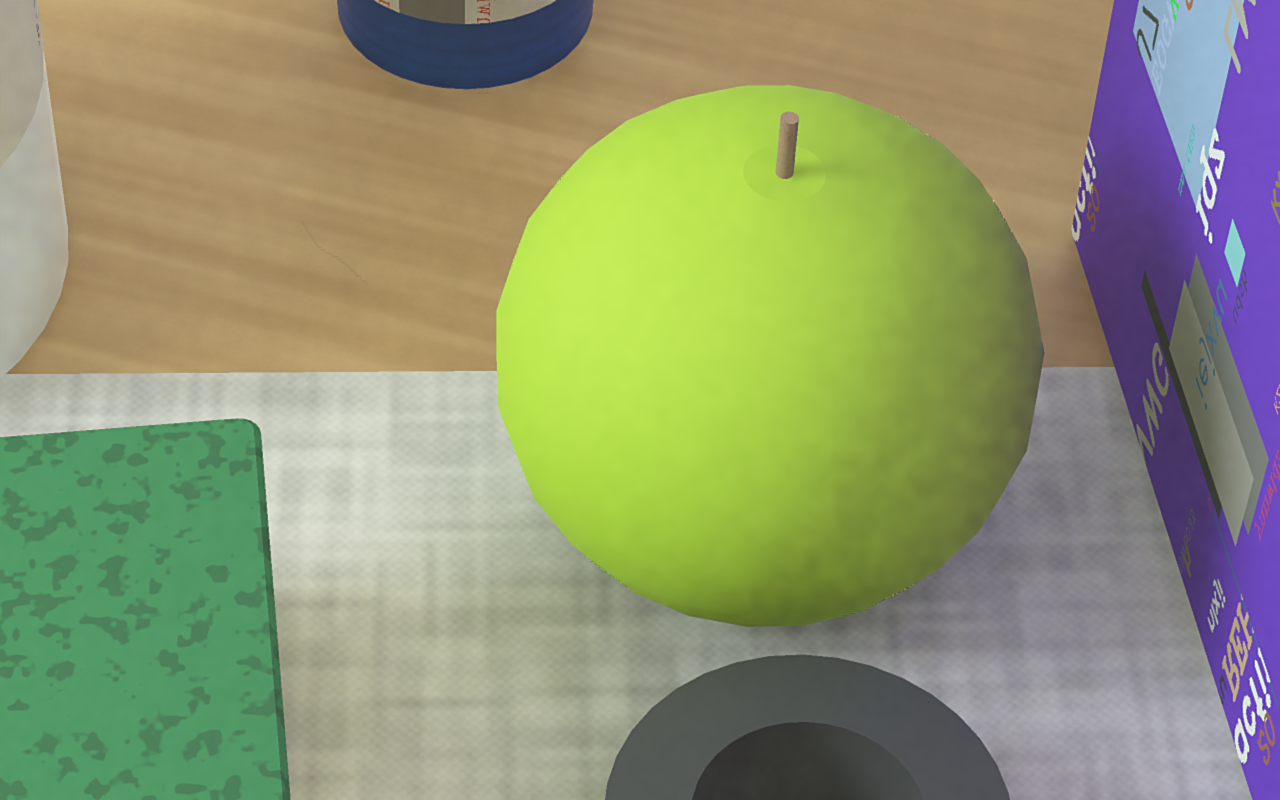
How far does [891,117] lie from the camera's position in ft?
1.509

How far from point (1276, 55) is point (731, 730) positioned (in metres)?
0.117

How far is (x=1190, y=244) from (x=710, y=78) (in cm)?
11.9

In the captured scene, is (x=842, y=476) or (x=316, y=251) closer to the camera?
(x=842, y=476)

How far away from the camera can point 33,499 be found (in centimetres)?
44.1

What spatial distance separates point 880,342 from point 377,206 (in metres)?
0.133

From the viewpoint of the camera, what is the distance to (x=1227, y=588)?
1.529ft

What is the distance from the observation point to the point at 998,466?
0.451m

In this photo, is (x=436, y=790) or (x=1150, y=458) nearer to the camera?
(x=436, y=790)

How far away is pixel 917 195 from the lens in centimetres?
44.4

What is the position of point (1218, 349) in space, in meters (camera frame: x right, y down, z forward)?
(0.083, -0.007, 0.461)

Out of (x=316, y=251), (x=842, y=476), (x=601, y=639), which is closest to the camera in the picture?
(x=842, y=476)

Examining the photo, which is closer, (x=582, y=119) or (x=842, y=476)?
(x=842, y=476)

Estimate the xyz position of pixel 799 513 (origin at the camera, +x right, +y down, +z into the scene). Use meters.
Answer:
(0.022, 0.015, 0.436)

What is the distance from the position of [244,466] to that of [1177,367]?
5.53 inches

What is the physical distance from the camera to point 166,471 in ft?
1.462

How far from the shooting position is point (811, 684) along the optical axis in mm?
450

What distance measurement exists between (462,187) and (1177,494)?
13.4cm

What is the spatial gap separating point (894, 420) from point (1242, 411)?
5.4 centimetres

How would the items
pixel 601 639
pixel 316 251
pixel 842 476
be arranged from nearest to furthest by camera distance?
1. pixel 842 476
2. pixel 601 639
3. pixel 316 251

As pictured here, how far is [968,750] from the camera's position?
17.47 inches

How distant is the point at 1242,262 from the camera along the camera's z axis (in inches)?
17.59

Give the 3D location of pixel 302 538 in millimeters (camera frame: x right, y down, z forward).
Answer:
(-51, 21, 490)
